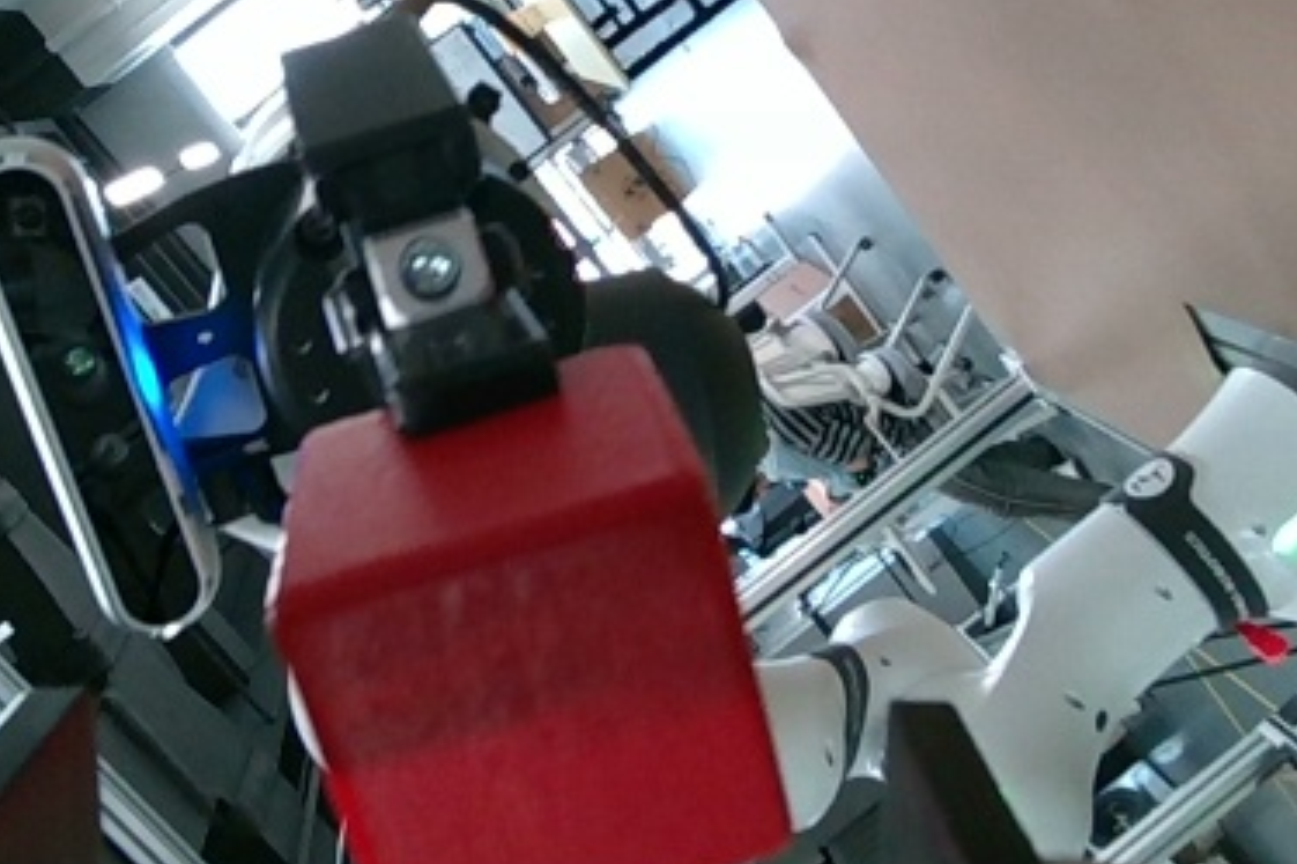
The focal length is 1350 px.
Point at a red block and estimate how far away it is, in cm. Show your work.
Location: (504, 615)
Edge pixels: (310, 717), (730, 585)
Span in pixels = sqrt((730 - 310)^2 + (717 - 585)^2) = 440 px
True span: about 6.5 cm
Distance = focal length * true span / span in pixels = 1350 * 6.5 / 440 = 19.9 cm
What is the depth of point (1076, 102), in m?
0.939
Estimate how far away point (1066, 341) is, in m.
1.354
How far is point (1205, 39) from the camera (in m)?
0.726
